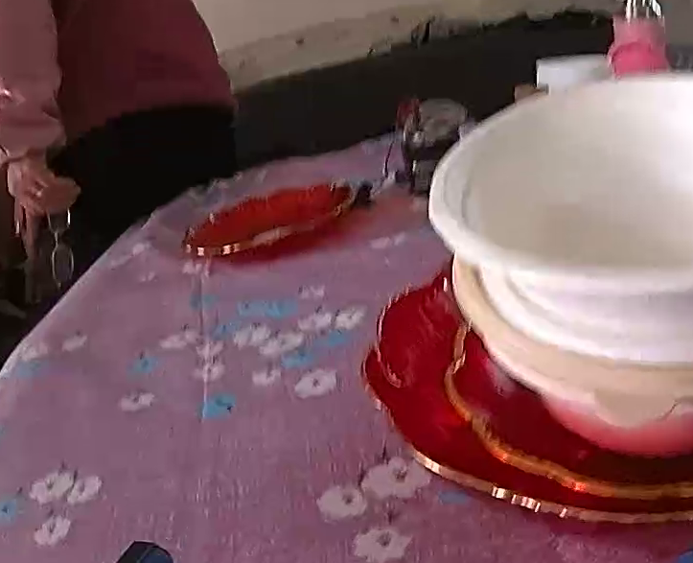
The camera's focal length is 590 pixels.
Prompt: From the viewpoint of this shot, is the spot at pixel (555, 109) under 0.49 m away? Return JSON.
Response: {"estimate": true}

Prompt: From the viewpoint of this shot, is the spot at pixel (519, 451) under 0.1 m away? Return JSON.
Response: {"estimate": false}

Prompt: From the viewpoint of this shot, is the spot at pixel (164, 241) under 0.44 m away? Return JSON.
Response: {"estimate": false}

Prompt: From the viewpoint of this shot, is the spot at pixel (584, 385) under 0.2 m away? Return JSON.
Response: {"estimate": true}

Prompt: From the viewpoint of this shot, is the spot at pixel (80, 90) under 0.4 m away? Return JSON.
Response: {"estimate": false}

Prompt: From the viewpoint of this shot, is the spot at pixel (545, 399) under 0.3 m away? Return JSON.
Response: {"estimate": true}

